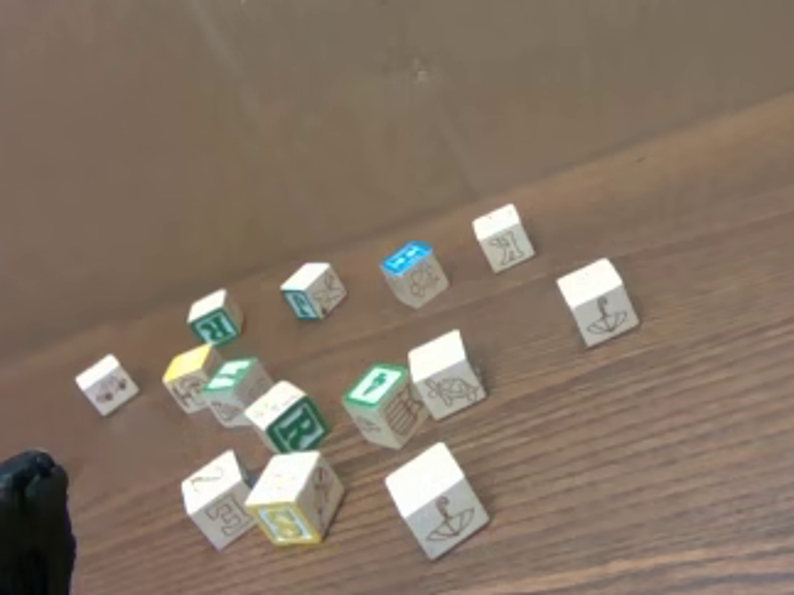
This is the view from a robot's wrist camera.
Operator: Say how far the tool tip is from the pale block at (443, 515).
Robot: 256 mm
